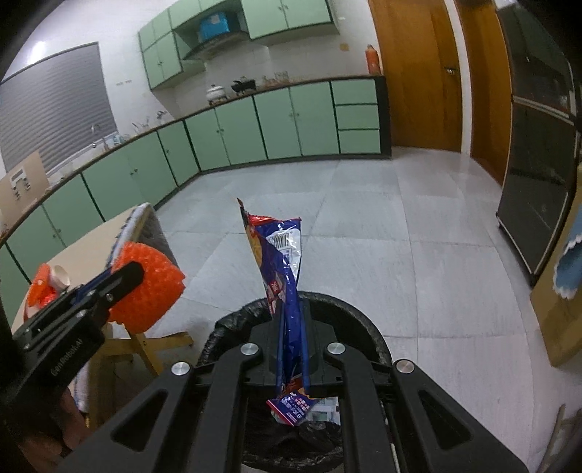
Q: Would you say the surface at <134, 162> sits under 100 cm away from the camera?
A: No
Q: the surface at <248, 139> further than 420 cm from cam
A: No
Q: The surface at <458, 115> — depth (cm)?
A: 165.7 cm
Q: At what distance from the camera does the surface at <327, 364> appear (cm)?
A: 7.6 cm
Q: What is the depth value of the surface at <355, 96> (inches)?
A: 59.8 in
